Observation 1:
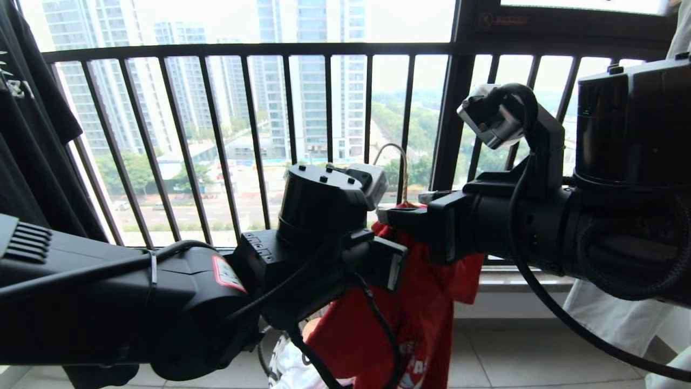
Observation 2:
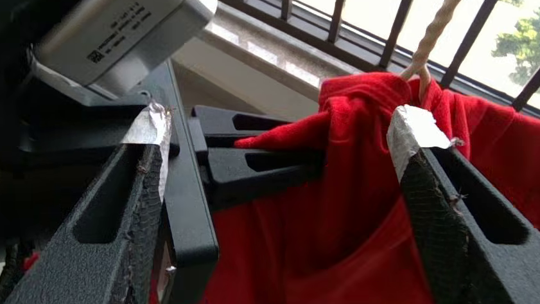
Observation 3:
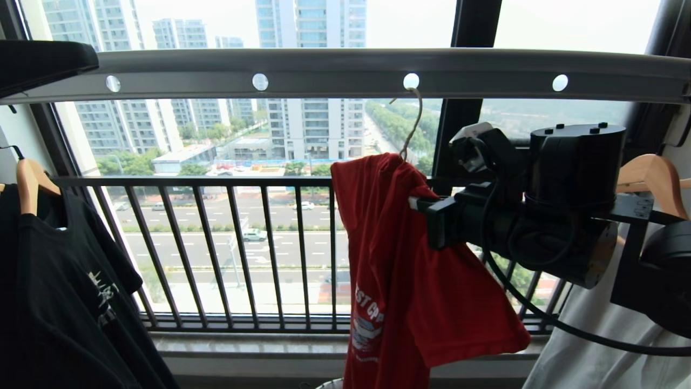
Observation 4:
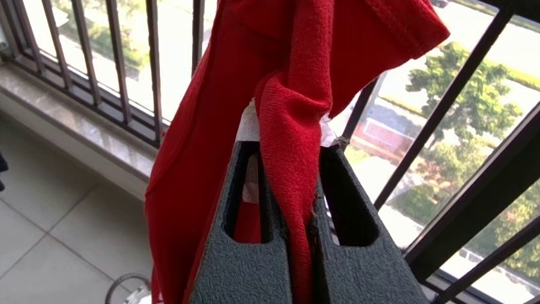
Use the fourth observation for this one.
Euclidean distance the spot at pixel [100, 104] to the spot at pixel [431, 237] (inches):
42
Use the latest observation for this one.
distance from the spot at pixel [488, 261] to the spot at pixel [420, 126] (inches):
12
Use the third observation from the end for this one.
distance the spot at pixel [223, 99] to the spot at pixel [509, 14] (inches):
27
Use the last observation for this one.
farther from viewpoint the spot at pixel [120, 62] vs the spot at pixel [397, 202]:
spot at pixel [120, 62]
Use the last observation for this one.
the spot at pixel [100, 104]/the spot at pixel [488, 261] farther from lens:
spot at pixel [100, 104]
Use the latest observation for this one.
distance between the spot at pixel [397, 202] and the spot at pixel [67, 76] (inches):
44
